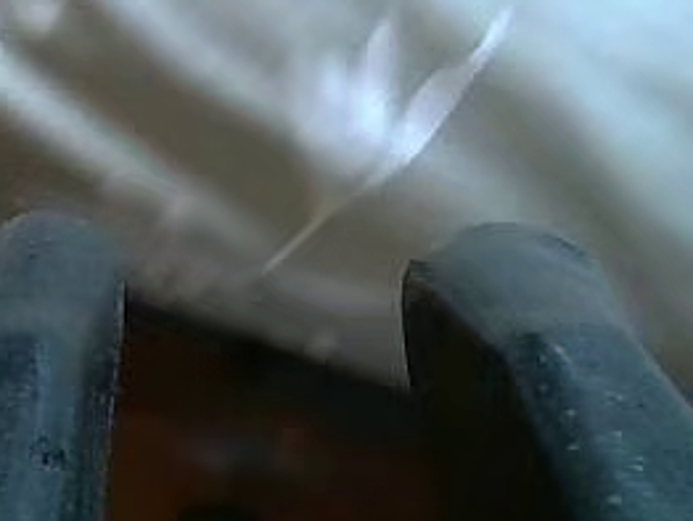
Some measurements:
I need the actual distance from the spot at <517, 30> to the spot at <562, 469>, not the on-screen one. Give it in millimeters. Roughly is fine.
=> 226
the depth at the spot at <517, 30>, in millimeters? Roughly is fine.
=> 280
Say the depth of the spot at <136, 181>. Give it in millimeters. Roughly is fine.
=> 275
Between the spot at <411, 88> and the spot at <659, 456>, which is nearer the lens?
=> spot at <659, 456>
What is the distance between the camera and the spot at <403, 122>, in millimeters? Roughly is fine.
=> 276
